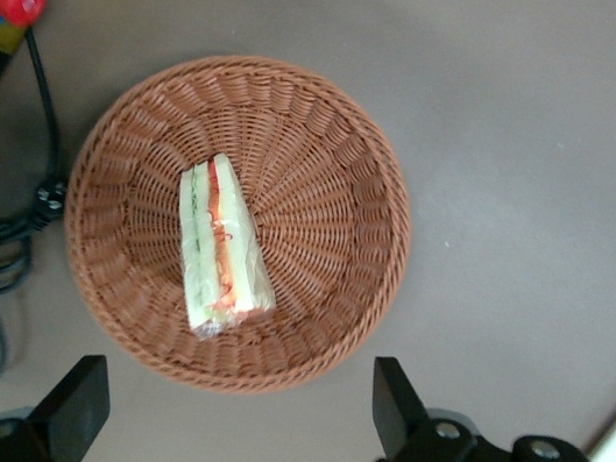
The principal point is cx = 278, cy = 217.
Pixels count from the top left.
camera frame is x right, y up, z backward. where is the sandwich, in m?
(-0.045, -0.018, -0.349)
